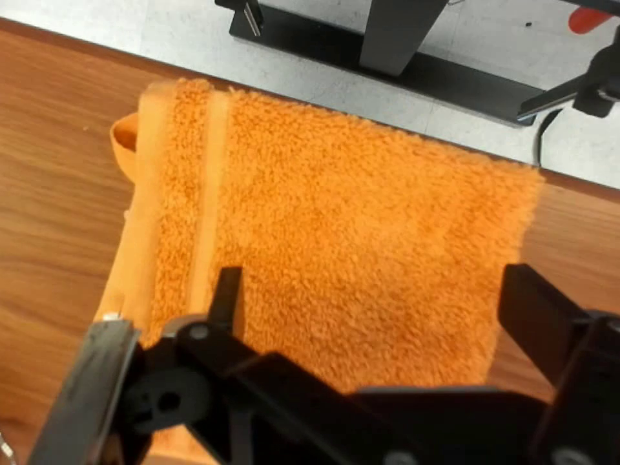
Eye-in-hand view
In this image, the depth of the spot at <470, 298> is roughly 227 mm.
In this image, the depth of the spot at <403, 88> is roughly 968 mm.
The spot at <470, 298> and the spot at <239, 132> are 134 mm apart.
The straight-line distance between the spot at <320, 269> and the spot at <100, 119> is 146 mm.
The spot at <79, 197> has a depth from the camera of 260 mm.
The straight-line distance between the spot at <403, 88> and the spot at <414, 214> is 806 mm.
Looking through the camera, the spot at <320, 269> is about 225 mm away.
